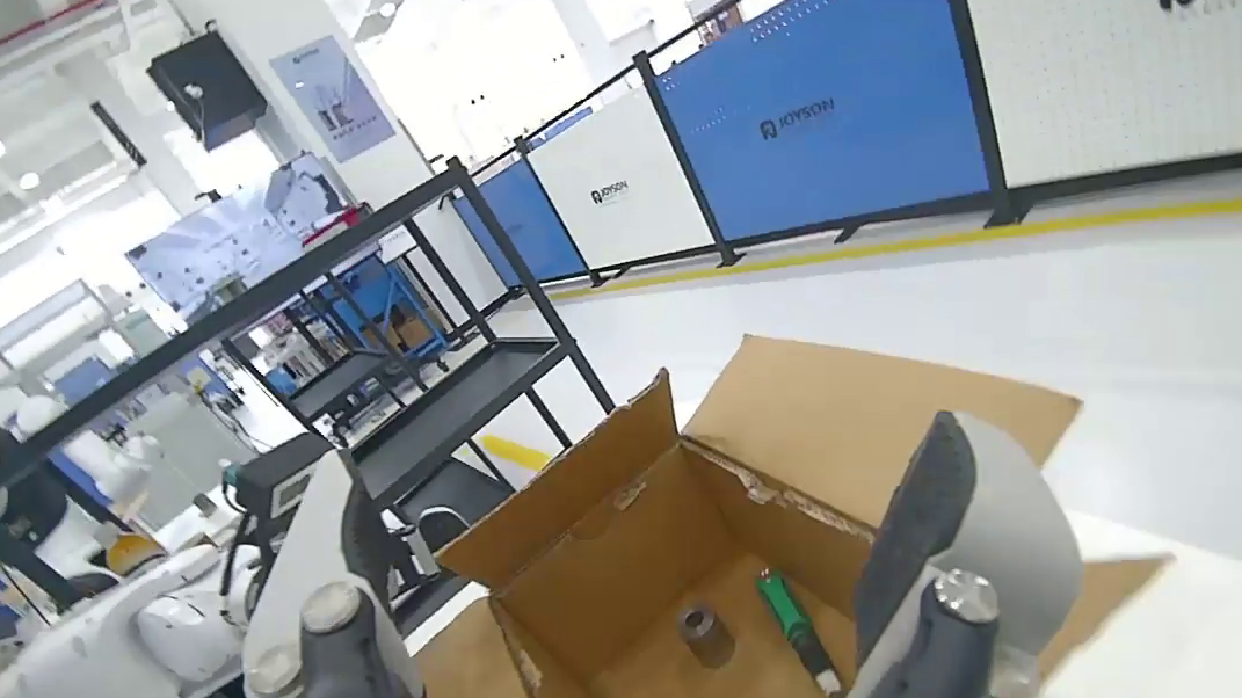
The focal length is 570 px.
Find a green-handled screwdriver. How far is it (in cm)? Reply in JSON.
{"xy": [776, 595], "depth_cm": 50.1}
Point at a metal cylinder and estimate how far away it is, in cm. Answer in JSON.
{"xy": [704, 633], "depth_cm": 48.6}
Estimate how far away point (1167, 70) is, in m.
1.553
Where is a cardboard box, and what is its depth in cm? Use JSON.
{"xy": [607, 680], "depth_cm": 54.7}
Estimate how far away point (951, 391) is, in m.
0.366
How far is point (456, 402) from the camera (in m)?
1.050
